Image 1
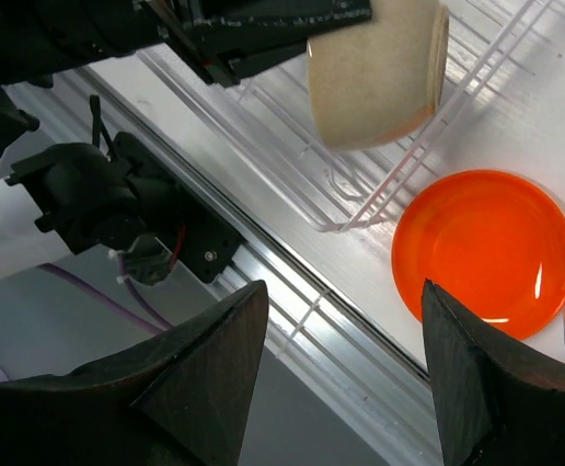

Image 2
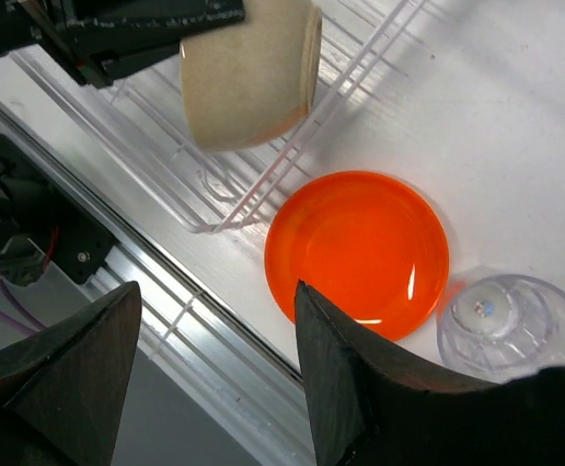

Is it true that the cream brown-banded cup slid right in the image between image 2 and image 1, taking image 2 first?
yes

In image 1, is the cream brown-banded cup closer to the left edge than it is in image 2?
no

